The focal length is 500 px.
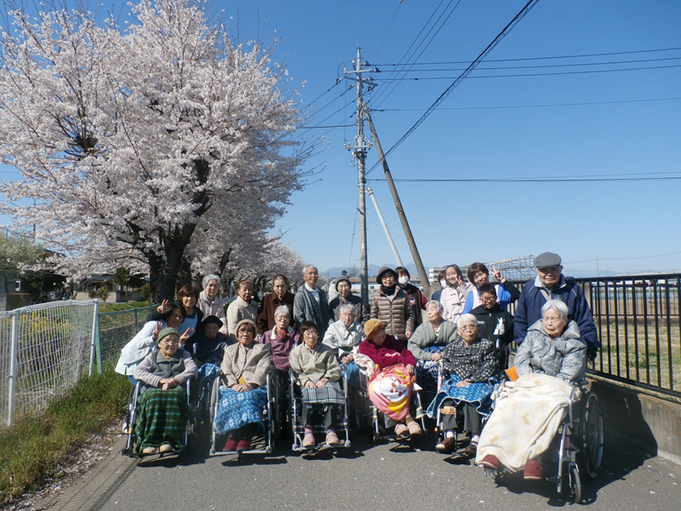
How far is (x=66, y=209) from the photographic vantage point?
1121cm

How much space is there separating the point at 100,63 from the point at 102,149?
2068 millimetres

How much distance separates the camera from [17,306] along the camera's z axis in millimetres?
21172

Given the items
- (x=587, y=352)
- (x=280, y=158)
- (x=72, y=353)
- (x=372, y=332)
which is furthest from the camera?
(x=280, y=158)

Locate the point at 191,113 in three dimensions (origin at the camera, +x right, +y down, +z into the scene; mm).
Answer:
(-3832, -3656, 12828)

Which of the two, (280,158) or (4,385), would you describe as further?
(280,158)

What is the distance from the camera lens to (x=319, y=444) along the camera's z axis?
4656 mm

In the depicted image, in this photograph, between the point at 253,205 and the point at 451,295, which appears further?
the point at 253,205

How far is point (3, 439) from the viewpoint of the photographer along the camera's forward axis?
4477 mm

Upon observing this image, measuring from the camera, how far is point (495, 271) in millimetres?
6406

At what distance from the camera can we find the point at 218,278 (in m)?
6.82

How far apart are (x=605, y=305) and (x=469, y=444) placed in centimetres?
202

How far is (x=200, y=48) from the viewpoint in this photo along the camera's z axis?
43.0 ft

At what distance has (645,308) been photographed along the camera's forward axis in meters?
4.66

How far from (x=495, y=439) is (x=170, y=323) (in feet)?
12.6

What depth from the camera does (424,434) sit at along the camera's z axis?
520cm

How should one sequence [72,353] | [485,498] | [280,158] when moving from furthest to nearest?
[280,158], [72,353], [485,498]

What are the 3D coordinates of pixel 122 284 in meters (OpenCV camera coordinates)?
(-18.03, 2.43, 41.06)

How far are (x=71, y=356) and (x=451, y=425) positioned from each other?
15.6ft

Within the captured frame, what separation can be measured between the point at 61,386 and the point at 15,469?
2.09 meters

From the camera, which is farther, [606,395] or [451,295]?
[451,295]

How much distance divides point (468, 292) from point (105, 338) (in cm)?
540

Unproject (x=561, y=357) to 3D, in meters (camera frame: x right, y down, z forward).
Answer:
(1.84, 0.85, 4.15)
